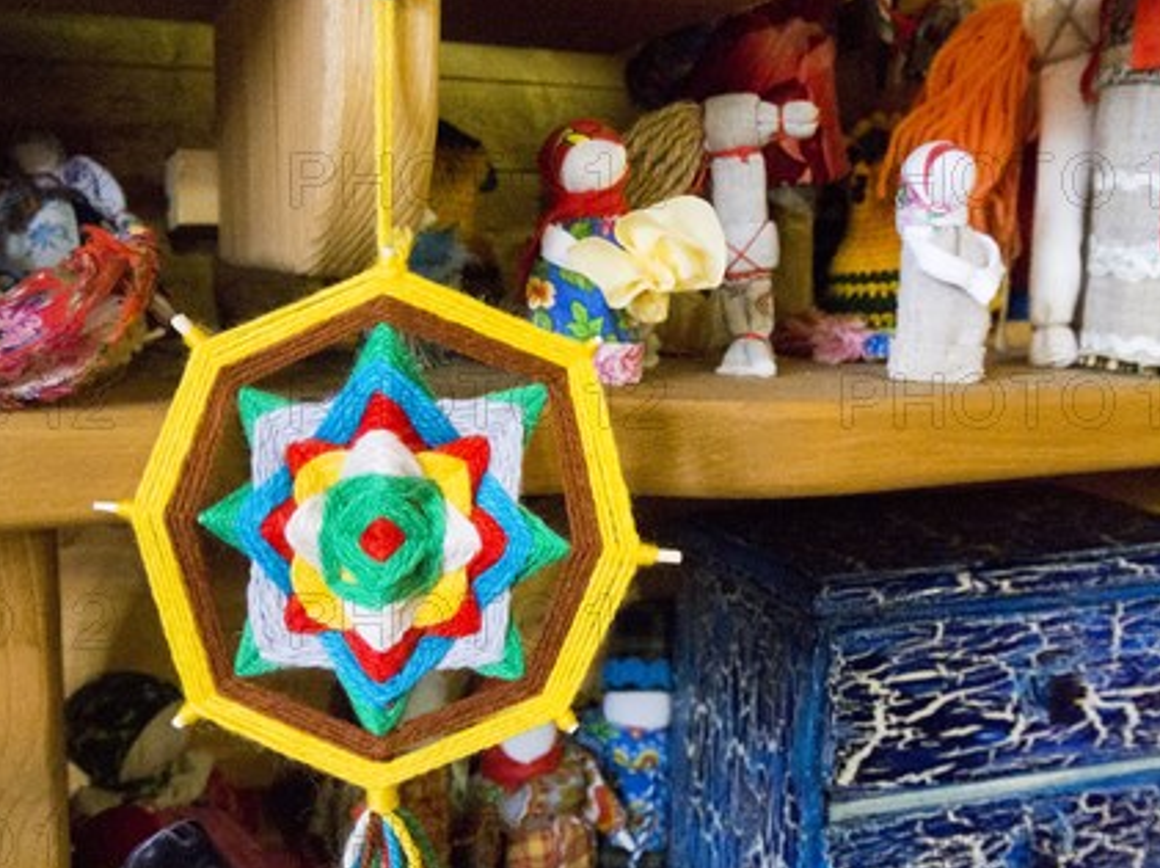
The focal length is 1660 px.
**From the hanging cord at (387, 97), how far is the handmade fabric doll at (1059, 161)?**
About 289mm.

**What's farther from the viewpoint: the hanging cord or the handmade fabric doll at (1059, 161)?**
The handmade fabric doll is more distant.

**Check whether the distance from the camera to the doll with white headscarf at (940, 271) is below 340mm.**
No.

